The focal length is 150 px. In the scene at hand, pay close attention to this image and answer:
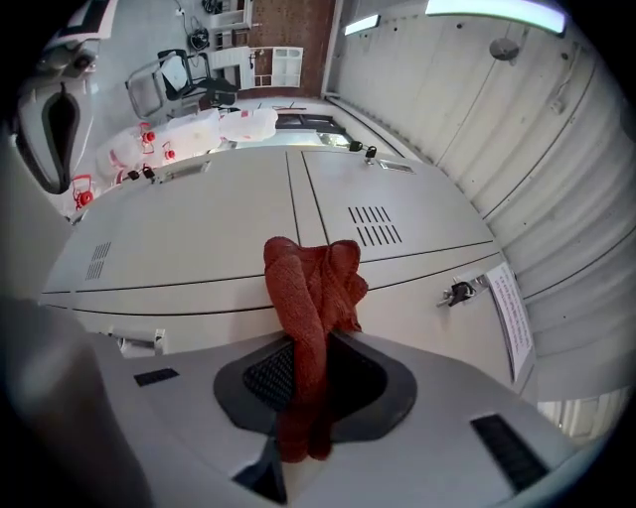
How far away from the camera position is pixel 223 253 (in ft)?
0.468

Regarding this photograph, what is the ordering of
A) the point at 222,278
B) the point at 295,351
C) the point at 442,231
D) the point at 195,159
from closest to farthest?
the point at 295,351 < the point at 222,278 < the point at 442,231 < the point at 195,159

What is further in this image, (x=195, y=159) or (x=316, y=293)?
(x=195, y=159)

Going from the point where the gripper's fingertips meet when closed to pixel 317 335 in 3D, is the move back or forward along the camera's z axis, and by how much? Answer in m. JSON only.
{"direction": "back", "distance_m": 0.017}

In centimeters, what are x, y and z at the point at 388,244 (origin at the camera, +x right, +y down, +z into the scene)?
(8.6, -1.1, 17.7)

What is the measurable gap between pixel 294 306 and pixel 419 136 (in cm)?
222.9

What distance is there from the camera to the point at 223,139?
1005mm

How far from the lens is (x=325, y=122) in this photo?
267.2cm

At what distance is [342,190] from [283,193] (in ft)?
0.292

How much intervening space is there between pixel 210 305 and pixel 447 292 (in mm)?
264

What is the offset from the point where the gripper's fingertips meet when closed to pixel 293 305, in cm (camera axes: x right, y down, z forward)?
(-1.0, -1.9, -1.2)

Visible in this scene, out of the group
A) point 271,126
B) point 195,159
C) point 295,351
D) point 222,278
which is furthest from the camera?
point 271,126

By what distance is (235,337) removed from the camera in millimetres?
107

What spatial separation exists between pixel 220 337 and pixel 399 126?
258.4 centimetres

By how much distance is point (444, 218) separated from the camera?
0.752ft

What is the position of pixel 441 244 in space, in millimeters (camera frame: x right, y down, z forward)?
(189, -14, 193)

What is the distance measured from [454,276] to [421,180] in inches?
9.66

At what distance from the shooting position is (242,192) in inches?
7.48

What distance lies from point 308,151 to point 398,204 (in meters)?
0.209

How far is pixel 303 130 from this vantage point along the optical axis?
88.81 inches

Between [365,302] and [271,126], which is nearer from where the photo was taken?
[365,302]

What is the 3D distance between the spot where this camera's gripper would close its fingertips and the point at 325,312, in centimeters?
1.7

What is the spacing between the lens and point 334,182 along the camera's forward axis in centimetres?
22.7

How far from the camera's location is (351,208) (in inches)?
7.86

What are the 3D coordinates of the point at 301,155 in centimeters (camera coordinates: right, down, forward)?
(-3.4, -19.3, 26.2)

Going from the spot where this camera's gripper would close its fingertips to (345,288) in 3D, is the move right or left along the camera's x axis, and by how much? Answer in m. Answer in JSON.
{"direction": "right", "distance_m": 0.026}

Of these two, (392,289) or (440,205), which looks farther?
(440,205)
